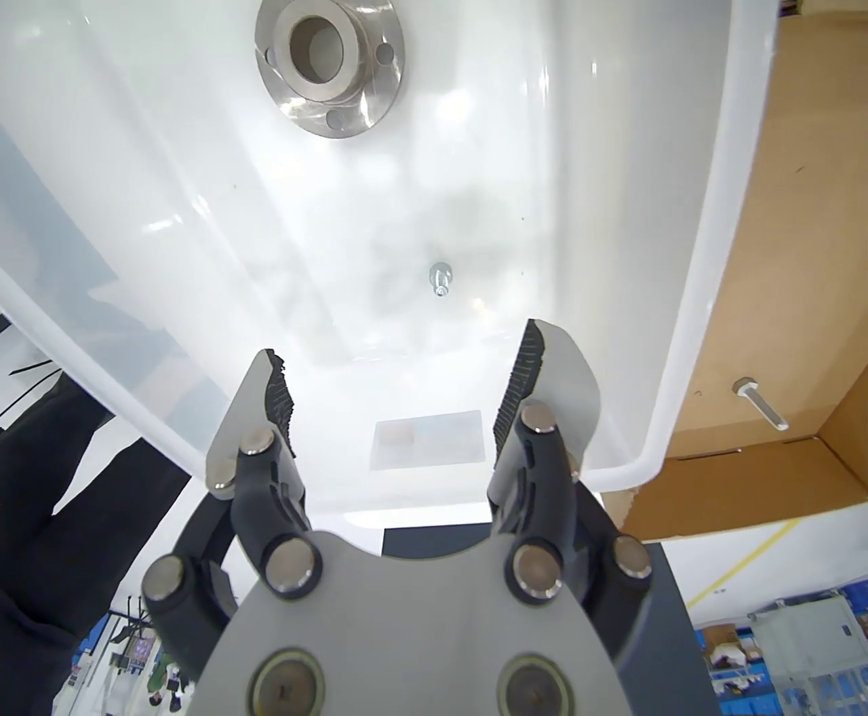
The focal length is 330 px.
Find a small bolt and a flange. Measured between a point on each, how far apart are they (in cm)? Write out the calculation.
Small bolt: at (438, 280), depth ≈ 17.7 cm
Flange: at (330, 66), depth ≈ 11.4 cm
Offset in the image plane ≈ 7.8 cm
Depth offset = 17.7 − 11.4 = 6.3 cm
Total distance = √(offset in the image plane² + depth offset²) = √(7.8² + 6.3²) = 10.0 cm
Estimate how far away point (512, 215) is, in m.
0.158
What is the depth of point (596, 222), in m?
0.151
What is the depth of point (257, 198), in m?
0.160
